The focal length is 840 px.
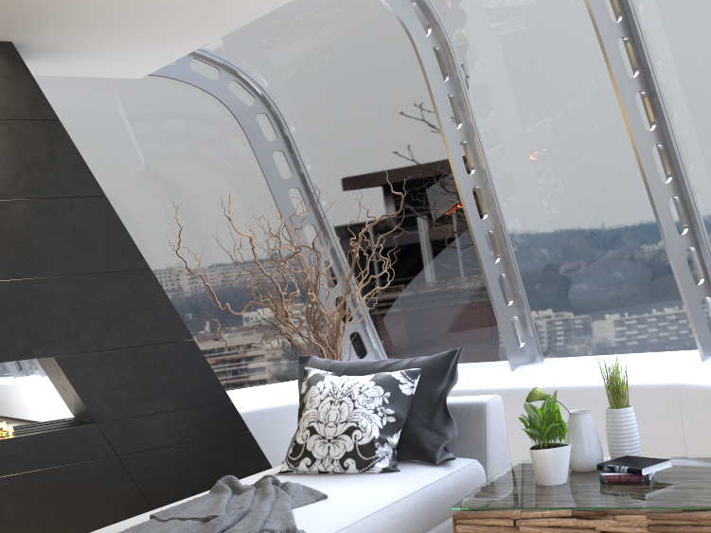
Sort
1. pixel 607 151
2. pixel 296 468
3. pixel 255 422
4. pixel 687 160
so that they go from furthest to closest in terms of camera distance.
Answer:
1. pixel 255 422
2. pixel 607 151
3. pixel 687 160
4. pixel 296 468

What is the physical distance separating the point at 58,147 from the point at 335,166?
6.89ft

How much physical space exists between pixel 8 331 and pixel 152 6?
1.88 meters

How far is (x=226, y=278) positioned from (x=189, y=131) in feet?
3.57

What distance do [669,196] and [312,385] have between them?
218cm

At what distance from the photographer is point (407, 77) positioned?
554 cm

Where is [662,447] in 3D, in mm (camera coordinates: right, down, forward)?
(1663, 980, 4501)

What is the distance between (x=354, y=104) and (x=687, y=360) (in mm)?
2770

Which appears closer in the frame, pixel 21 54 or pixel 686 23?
pixel 686 23

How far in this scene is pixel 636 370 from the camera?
4.76 metres

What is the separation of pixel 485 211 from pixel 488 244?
26cm

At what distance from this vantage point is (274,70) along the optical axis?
240 inches

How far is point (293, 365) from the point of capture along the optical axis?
6.24 metres

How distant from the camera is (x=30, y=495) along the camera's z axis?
14.6 ft

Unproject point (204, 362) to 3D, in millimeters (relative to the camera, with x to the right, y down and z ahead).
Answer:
(-899, 568, 4974)

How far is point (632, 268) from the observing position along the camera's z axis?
196 inches

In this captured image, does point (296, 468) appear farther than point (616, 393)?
Yes

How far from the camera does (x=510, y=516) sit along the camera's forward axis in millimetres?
3032

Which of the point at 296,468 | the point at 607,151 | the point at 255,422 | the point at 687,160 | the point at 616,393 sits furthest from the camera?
the point at 255,422

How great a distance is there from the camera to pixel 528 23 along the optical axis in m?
4.89

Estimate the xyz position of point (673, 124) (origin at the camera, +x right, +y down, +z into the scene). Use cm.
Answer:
(171, -76, 452)

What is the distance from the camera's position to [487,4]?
4.96 meters
